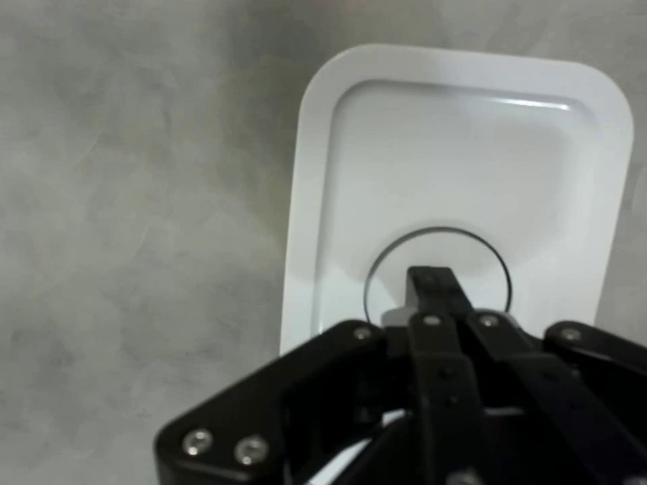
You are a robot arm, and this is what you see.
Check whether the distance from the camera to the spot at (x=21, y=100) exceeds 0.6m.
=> no
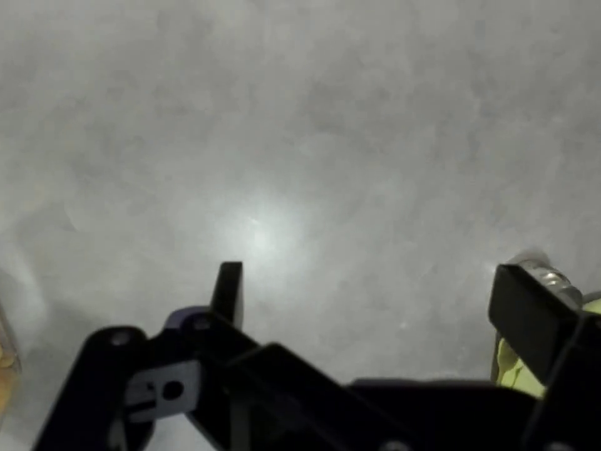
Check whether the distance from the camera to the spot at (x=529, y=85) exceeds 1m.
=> no
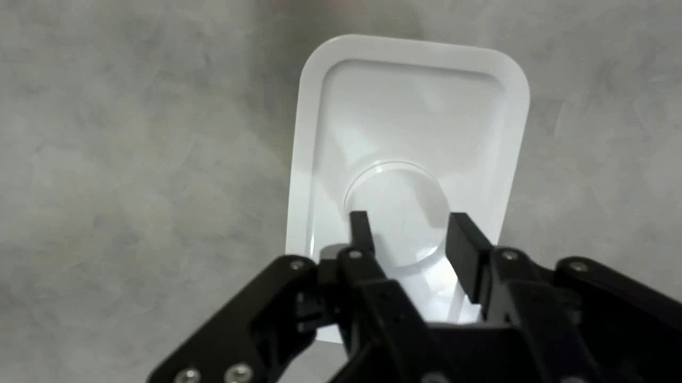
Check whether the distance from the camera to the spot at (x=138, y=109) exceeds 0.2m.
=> yes
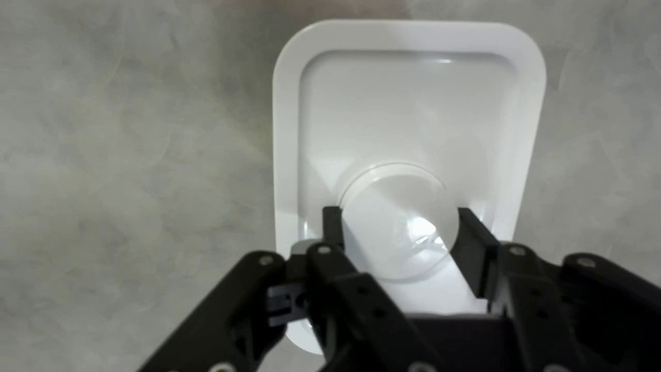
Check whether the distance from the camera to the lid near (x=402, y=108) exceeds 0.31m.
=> no
